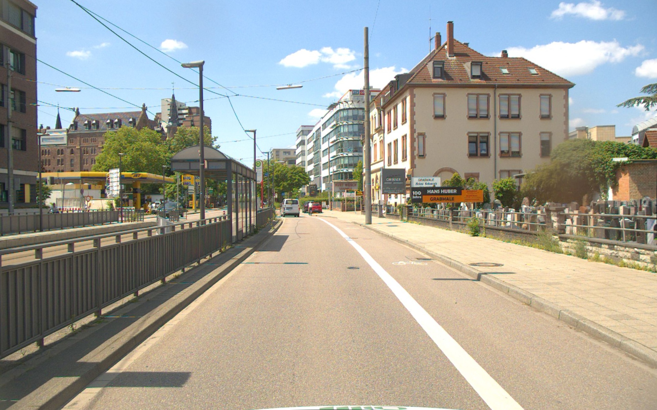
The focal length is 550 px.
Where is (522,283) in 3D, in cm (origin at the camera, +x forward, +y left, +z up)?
(962, -328, -136)

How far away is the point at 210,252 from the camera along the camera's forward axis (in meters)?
13.7

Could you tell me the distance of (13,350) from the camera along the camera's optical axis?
15.4 feet

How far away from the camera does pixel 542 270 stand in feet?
37.0

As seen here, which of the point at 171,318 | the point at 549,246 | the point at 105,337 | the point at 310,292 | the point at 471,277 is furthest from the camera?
the point at 549,246

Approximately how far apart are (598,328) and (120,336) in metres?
5.46

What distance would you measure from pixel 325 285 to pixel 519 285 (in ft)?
11.1

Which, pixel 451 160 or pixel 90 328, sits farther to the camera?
pixel 451 160

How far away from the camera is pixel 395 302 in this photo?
848cm

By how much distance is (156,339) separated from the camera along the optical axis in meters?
6.15

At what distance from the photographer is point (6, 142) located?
137ft

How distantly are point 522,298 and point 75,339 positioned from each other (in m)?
6.61

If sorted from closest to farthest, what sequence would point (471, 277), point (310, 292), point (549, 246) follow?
point (310, 292)
point (471, 277)
point (549, 246)

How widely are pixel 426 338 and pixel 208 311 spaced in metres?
3.13

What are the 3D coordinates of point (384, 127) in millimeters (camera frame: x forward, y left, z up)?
(61350, -5606, 7885)

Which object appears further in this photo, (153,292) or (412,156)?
(412,156)

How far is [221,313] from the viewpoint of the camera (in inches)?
297

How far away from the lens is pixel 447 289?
9766 mm

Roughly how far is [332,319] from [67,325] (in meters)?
3.08

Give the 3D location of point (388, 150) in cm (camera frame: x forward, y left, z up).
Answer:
(5985, -588, 530)

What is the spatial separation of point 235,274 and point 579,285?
6.56m

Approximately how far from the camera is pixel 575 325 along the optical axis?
7010 millimetres

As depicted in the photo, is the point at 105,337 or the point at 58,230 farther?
the point at 58,230
